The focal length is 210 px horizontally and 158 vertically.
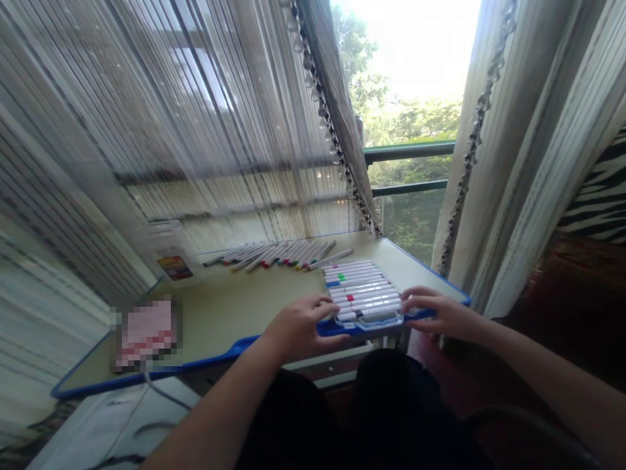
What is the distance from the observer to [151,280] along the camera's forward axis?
531 mm

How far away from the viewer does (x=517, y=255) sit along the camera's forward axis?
2.093 feet

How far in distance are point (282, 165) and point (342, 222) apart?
300 millimetres

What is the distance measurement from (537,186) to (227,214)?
865 millimetres

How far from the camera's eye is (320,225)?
68.2 cm

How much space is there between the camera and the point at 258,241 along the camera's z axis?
0.683m

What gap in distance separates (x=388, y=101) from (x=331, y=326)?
8304mm

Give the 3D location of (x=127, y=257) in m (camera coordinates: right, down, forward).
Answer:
(-0.412, 0.066, 0.494)

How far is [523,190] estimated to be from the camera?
48.6 cm

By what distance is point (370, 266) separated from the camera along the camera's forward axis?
18.32 inches

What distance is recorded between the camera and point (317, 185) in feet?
1.947

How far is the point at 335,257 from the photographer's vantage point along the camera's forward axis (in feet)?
1.756

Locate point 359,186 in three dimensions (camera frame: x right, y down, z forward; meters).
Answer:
(0.123, -0.170, 0.535)

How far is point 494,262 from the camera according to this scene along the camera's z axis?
0.601 meters

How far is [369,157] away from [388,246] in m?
0.356

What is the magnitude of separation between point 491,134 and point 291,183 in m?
0.525

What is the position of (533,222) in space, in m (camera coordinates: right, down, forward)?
(0.673, -0.051, 0.579)

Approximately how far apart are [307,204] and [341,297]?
37.0 centimetres
